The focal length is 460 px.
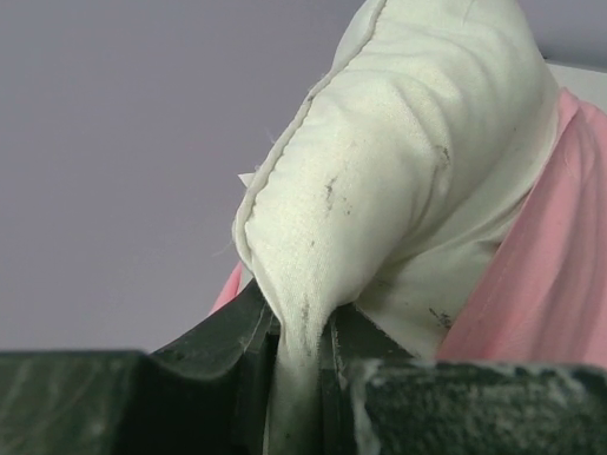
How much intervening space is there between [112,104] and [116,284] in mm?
239

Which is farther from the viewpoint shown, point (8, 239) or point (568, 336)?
point (8, 239)

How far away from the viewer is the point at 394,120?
0.459 ft

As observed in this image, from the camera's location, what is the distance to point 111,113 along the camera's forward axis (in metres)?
0.544

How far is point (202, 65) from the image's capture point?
1.918 ft

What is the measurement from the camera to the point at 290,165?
5.08 inches

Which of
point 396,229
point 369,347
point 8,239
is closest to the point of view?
point 369,347

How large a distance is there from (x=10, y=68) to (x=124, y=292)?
308mm

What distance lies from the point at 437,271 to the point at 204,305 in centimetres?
61.3

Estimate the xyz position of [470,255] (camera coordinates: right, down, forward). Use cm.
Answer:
(6.1, 1.0, 16.6)

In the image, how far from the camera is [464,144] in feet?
0.503

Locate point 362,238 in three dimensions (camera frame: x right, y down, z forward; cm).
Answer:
(1.5, 0.3, 12.0)

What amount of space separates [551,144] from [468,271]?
6.9 centimetres

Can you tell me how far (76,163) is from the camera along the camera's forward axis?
1.780ft

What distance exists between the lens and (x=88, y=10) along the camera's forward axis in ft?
1.608

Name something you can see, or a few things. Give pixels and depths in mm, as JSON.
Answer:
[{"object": "pillow", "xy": [398, 169], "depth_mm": 133}]

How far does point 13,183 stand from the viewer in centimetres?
51.2

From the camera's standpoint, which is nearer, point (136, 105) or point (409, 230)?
point (409, 230)
